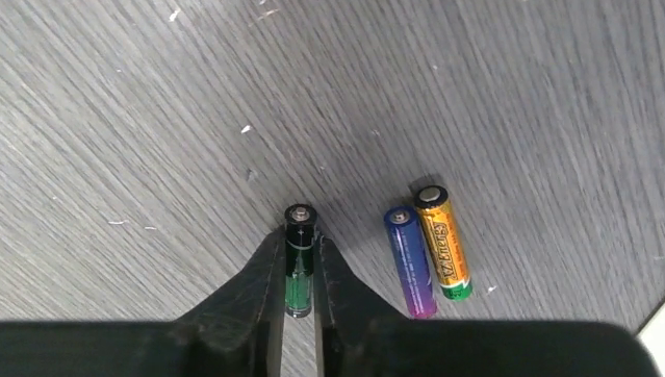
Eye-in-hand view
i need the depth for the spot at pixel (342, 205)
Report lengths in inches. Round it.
6 inches
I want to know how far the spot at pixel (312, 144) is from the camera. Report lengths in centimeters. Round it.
13 centimeters
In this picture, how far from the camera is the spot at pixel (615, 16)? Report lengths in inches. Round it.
4 inches
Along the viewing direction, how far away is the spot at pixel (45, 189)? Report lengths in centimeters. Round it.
14 centimeters
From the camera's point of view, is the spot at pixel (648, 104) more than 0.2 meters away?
no
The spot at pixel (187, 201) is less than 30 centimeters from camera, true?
yes
